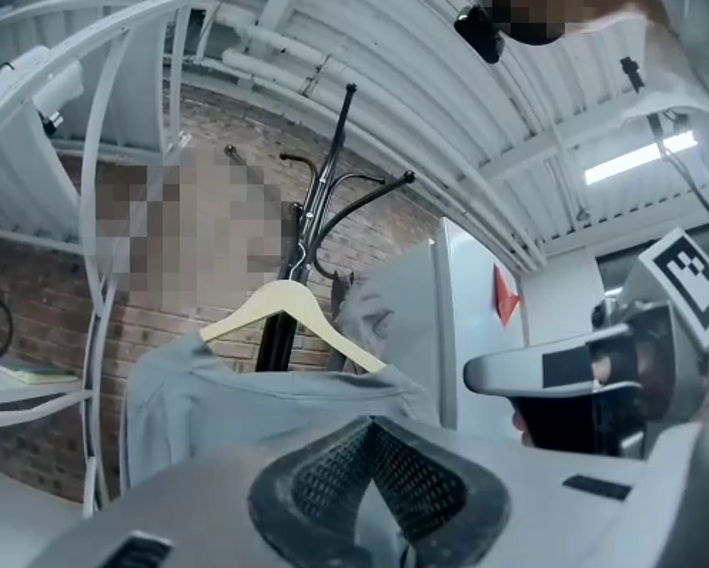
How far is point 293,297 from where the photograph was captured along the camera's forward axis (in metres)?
0.301

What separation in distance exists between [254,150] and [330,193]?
848 mm

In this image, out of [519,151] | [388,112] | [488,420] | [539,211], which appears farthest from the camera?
[539,211]

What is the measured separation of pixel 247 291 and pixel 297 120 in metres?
1.135

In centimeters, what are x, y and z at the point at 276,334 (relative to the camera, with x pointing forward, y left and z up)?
(34.1, 13.1, -8.2)

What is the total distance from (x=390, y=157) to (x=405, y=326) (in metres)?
1.254

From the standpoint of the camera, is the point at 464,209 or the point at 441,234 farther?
the point at 464,209

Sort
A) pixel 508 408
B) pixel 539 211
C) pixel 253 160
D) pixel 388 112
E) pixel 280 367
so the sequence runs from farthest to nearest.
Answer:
pixel 539 211 > pixel 388 112 > pixel 253 160 > pixel 508 408 > pixel 280 367

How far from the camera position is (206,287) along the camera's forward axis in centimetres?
71.4

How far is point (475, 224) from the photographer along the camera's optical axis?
1942 mm

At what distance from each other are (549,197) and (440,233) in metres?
2.464

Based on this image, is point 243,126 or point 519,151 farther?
point 519,151

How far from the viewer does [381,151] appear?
1.311m

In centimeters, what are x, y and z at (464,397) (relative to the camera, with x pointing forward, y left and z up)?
(36.0, -21.9, -22.4)

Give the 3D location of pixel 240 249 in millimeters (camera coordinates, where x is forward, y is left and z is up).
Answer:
(824, 458, 147)

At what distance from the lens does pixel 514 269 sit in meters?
2.535

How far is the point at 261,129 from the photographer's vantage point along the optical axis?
1047 millimetres

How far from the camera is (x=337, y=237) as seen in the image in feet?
3.604

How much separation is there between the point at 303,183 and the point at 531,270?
3.073 m

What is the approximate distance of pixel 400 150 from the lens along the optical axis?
1303 mm

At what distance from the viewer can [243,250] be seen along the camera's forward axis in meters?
0.830

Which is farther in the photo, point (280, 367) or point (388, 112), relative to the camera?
point (388, 112)

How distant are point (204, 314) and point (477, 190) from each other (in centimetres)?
205.3
